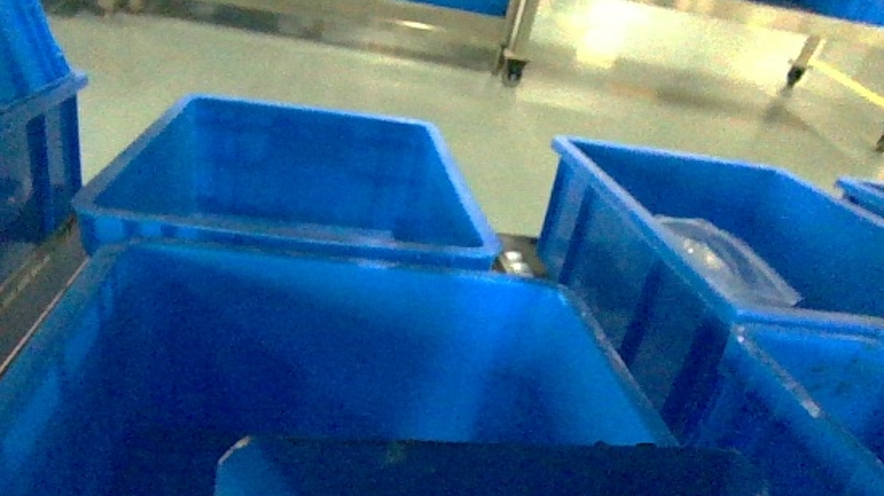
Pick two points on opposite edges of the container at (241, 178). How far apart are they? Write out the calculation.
True size ≈ 32.5 cm
Opposite edges: (101, 172), (466, 188)
Apparent size = √((466 − 101)² + (188 − 172)²) = 365 px
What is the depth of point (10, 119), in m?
0.609
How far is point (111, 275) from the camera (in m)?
0.403
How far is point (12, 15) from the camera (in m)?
0.661
